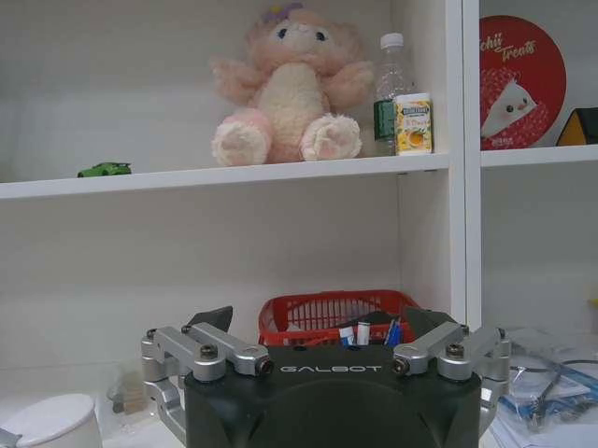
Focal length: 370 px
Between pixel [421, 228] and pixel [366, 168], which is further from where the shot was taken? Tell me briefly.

Farther: pixel [421, 228]

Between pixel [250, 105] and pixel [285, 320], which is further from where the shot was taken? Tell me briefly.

Farther: pixel [285, 320]

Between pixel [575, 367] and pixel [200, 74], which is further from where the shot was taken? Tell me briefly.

Farther: pixel [200, 74]

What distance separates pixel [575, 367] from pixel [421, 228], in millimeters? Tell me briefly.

~306 millimetres

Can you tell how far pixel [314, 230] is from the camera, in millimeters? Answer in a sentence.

It's roughly 681 millimetres from the lens.

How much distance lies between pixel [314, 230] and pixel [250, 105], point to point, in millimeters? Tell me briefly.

Around 249 millimetres.

